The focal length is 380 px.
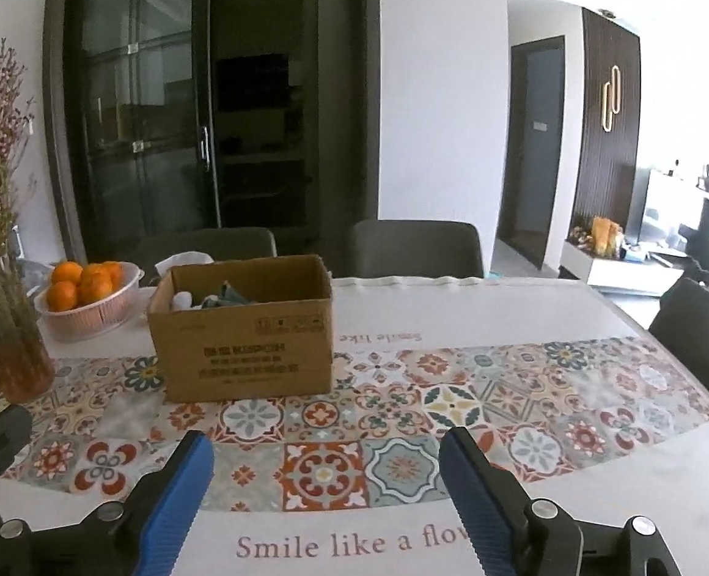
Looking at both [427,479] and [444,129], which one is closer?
[427,479]

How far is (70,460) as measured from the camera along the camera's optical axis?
13.78 inches

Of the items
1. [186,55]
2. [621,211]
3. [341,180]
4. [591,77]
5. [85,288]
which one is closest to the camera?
[85,288]

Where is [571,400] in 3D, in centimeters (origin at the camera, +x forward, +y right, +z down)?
(50.5, 34.7, 16.4)

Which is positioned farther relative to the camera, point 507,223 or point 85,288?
point 507,223

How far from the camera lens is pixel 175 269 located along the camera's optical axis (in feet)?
1.76

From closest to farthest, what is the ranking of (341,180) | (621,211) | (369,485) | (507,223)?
(369,485) < (341,180) < (621,211) < (507,223)

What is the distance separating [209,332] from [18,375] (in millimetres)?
378

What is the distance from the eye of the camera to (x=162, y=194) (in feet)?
5.29

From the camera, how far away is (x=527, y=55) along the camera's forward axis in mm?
2949

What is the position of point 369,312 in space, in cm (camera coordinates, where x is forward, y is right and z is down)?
(73.6, 2.9, 4.8)

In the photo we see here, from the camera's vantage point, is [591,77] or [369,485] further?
[591,77]

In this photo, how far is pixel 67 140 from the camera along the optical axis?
136.5 cm

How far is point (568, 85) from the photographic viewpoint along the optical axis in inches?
93.21

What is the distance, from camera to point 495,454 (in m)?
0.42

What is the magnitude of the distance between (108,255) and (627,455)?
217.1cm

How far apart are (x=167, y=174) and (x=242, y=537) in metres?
1.69

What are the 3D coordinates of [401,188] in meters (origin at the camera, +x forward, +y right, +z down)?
(1.636, 0.211, -0.444)

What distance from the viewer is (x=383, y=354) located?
0.61 m

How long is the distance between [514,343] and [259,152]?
5.042 ft

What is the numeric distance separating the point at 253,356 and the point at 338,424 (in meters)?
0.14

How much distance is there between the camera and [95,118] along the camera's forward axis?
1385 mm

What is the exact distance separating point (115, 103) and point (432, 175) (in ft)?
5.04
